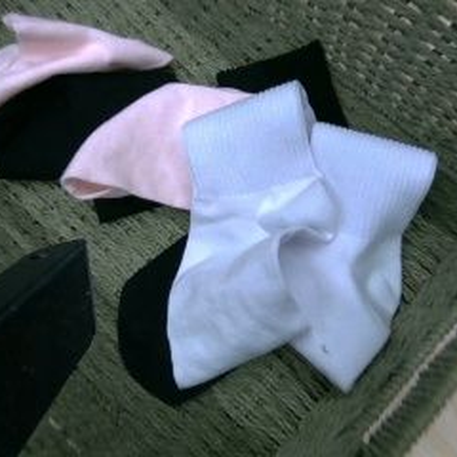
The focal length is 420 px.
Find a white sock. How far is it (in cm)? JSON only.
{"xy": [261, 198], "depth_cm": 23.6}
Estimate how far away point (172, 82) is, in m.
0.275
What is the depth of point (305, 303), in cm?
22.0
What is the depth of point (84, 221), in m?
0.264
